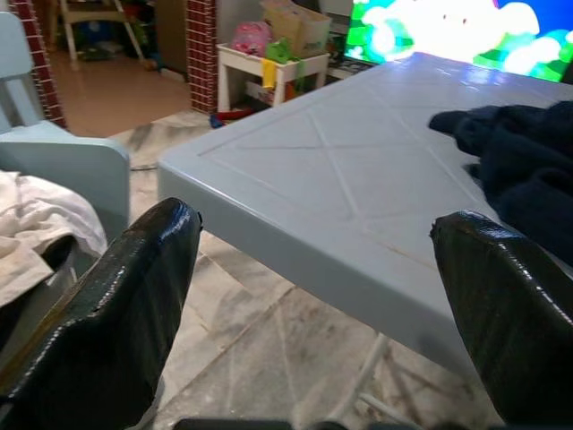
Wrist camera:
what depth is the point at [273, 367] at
37.9 inches
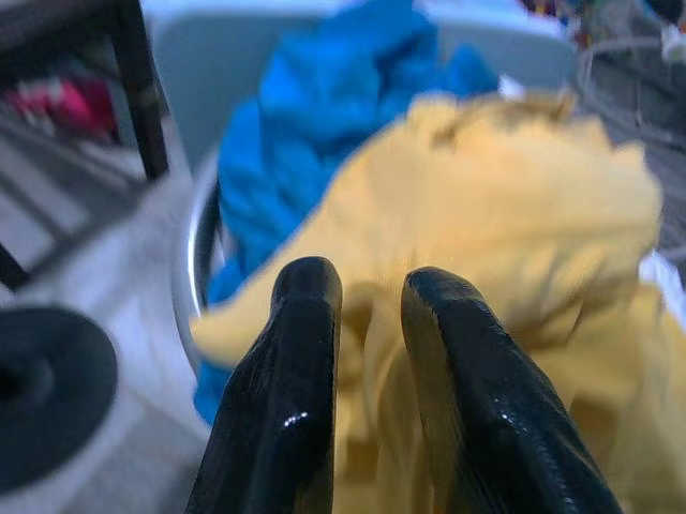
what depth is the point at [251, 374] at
2.5 inches
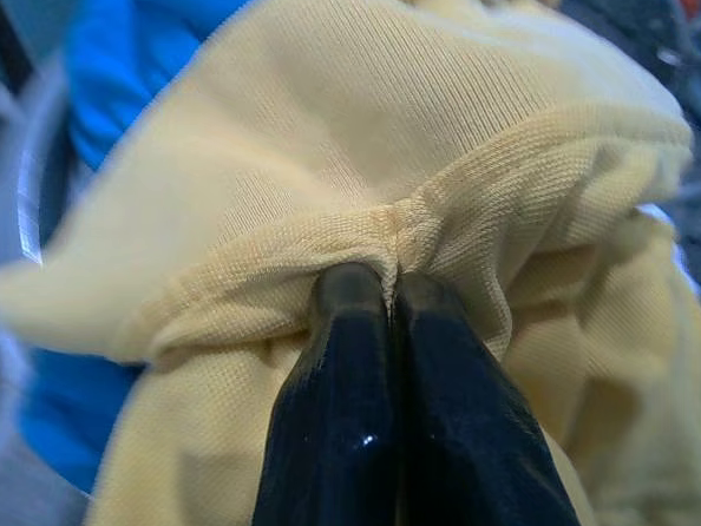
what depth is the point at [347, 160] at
4.3 inches
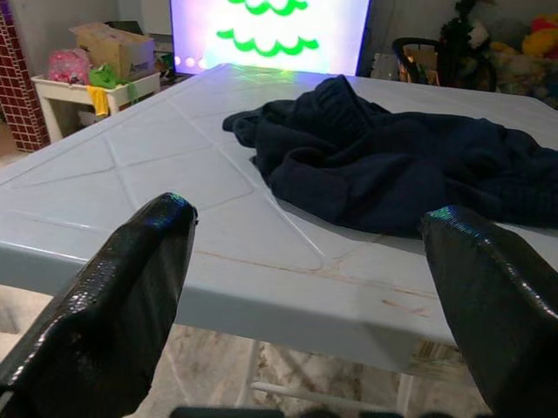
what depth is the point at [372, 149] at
12.6 inches
